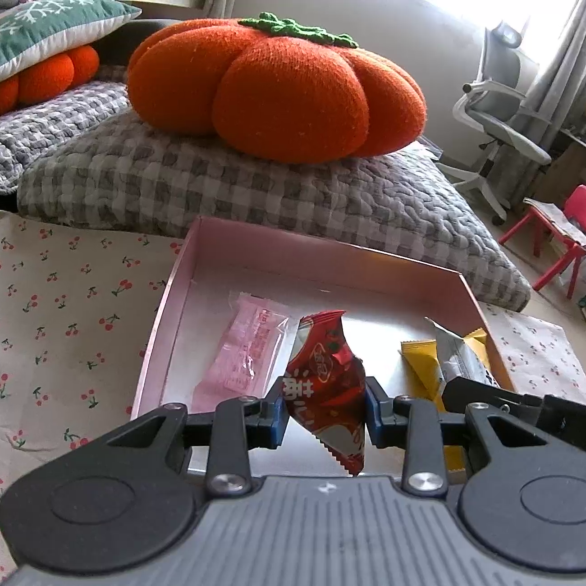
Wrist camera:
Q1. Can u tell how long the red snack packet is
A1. 0.054 meters

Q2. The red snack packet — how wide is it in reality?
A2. 0.031 meters

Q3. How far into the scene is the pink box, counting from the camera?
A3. 0.320 meters

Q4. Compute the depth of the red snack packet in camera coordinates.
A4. 0.124 meters

